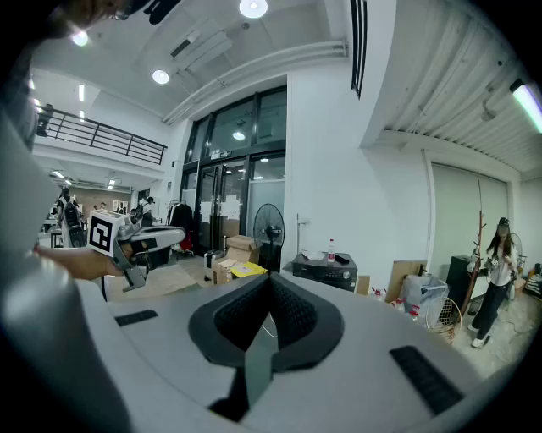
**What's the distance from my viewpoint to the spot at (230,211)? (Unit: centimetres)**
About 273.8 centimetres

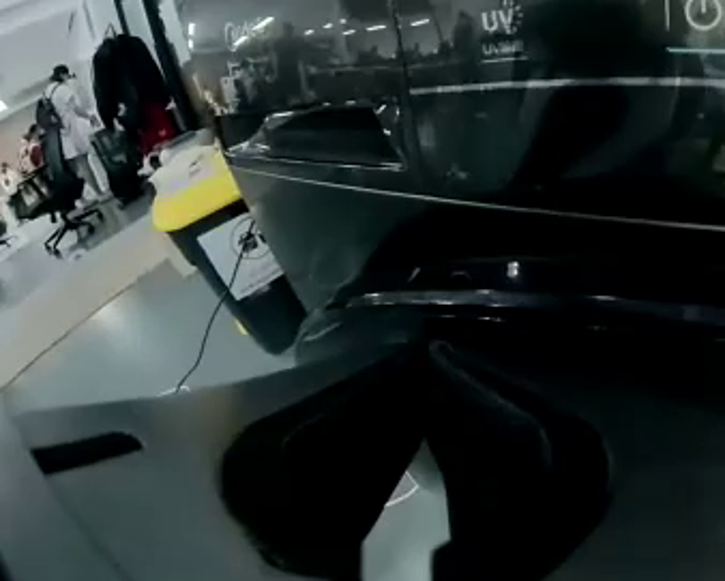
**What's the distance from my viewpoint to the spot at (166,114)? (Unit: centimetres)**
About 236.8 centimetres

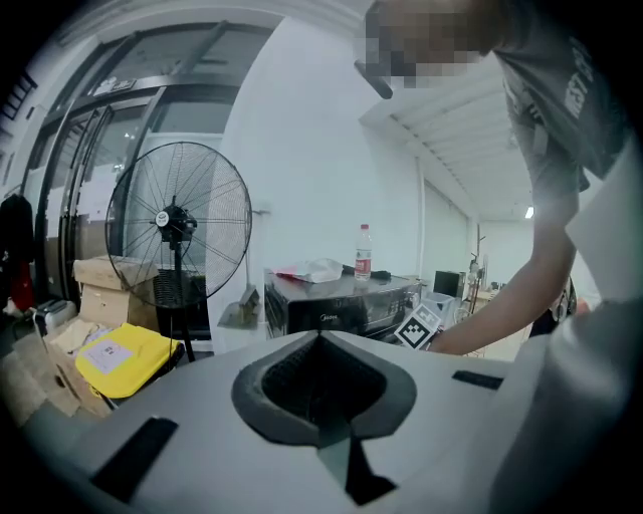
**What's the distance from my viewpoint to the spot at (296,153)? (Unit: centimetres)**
About 99.2 centimetres

